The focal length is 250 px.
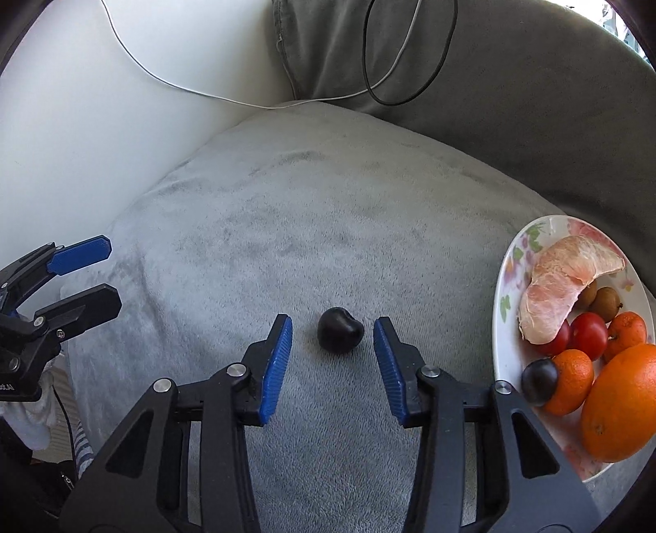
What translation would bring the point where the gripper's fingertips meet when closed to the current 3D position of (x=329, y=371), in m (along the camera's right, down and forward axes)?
(-0.001, 0.023, -0.004)

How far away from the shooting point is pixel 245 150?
0.871 feet

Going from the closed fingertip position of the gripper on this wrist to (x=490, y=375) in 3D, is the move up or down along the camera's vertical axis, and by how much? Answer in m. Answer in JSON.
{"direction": "down", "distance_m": 0.028}

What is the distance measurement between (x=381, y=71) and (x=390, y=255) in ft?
0.76

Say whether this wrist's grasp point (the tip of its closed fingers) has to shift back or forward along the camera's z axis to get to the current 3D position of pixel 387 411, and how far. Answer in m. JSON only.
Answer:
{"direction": "back", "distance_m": 0.020}

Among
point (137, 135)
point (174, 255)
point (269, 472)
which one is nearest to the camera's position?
point (269, 472)

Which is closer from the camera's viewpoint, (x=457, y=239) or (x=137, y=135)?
(x=457, y=239)

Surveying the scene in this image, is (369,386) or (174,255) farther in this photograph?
(174,255)

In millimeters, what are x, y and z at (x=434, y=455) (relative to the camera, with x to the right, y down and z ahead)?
(25, 48, 44)

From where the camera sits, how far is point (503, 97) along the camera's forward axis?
157 millimetres

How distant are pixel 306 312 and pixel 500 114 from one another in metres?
0.25

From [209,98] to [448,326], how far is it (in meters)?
0.38

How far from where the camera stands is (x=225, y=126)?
0.31m

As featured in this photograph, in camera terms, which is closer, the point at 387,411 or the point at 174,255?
the point at 387,411

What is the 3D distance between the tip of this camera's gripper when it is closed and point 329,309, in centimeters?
1.1

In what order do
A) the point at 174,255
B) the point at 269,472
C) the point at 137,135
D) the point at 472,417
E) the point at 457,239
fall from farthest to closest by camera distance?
the point at 137,135
the point at 174,255
the point at 457,239
the point at 269,472
the point at 472,417

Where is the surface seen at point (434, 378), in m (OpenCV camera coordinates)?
(0.035, 0.040, 0.073)

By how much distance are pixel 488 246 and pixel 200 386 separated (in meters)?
0.19

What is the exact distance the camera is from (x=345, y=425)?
0.11m

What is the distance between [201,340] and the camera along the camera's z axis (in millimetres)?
140

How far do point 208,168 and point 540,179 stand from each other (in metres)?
0.37

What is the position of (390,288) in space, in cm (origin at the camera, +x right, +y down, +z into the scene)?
(3.7, 1.7, 14.9)

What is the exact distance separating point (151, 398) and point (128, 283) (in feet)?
0.58

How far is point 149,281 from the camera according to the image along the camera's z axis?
0.17 m

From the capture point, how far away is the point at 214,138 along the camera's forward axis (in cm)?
30.4

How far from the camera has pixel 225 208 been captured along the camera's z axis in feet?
0.69

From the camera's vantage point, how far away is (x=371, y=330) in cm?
13.6
